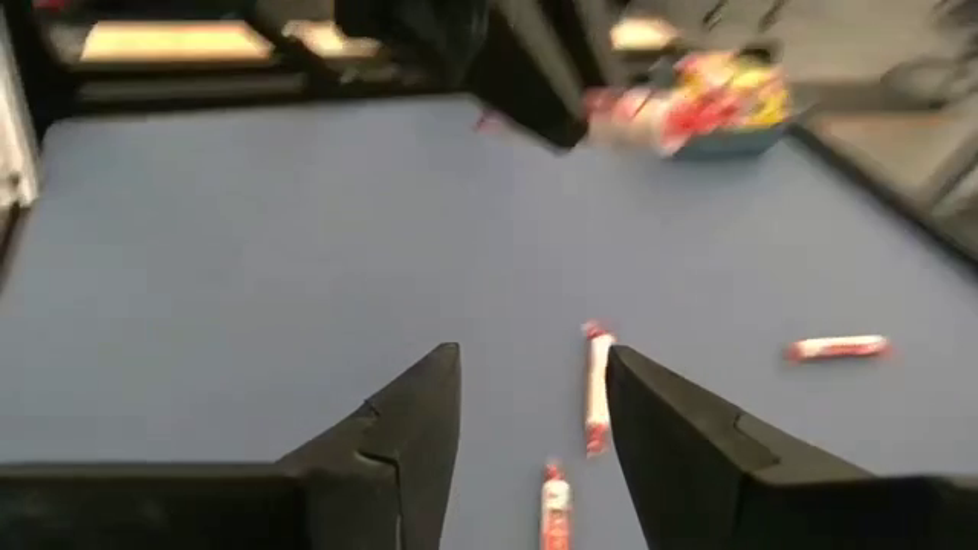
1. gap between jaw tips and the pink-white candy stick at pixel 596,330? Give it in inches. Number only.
9.2
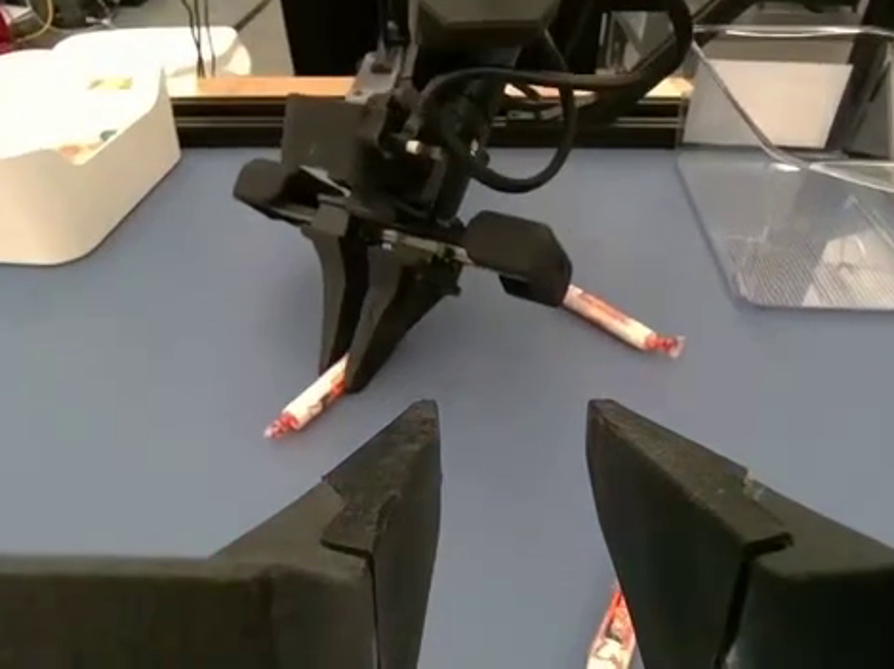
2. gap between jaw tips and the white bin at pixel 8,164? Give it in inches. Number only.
15.3
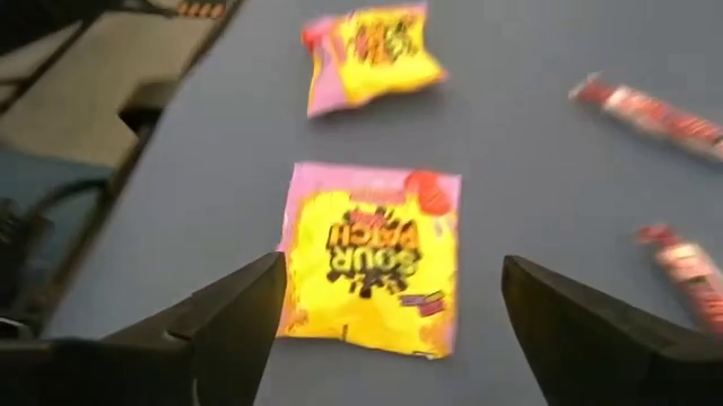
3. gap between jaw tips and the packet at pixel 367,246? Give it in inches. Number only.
1.7
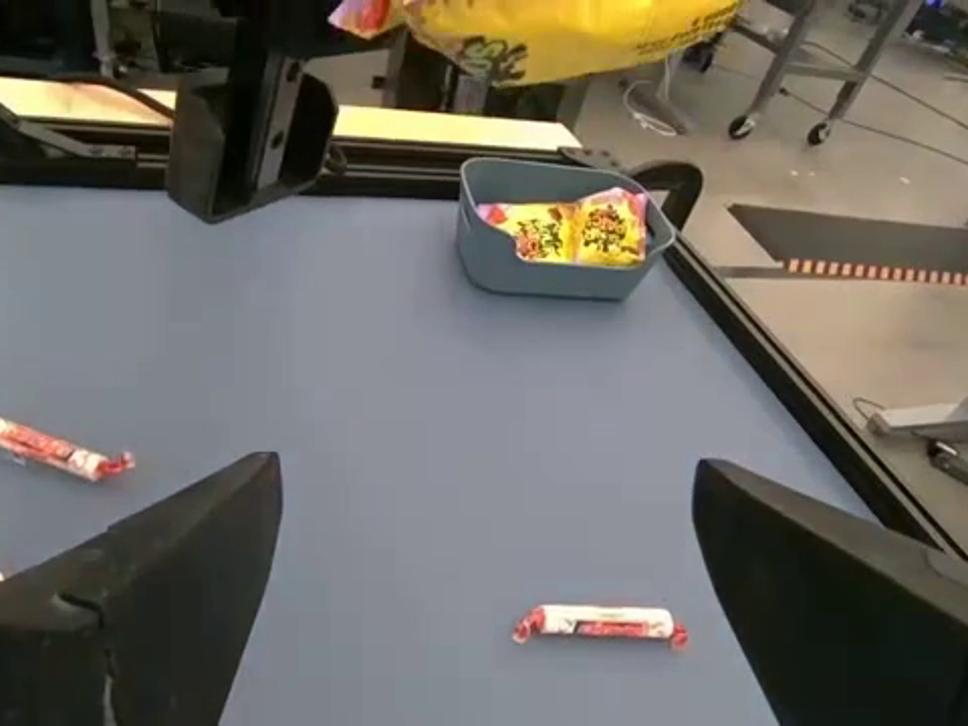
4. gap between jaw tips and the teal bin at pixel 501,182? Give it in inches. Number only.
17.3
